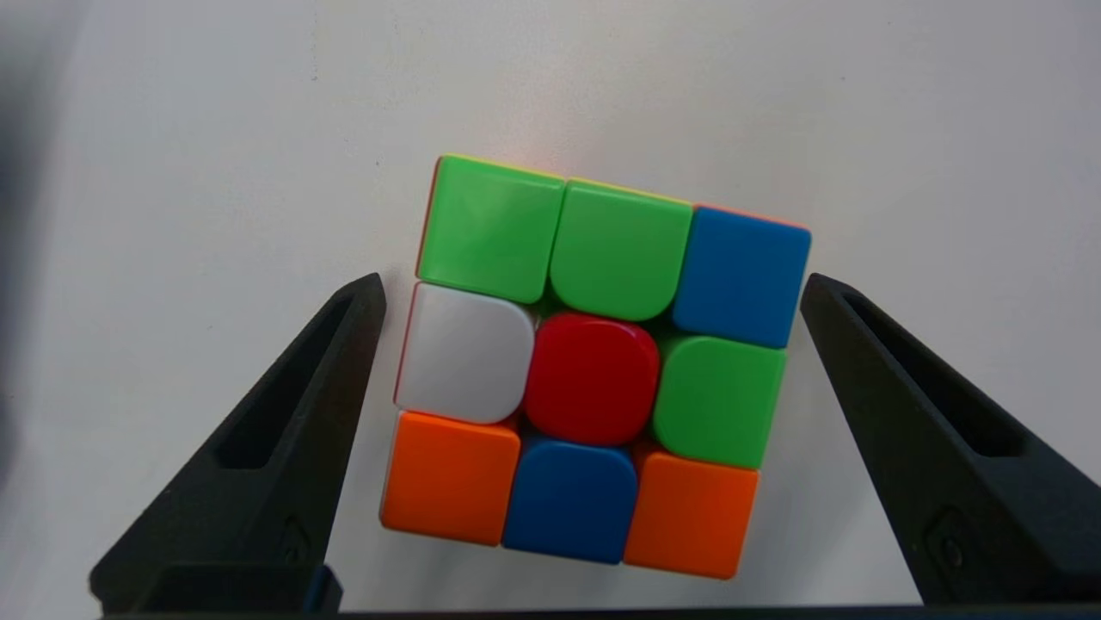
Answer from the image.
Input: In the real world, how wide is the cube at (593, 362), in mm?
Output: approx. 19 mm
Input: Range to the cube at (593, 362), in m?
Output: approx. 0.08 m
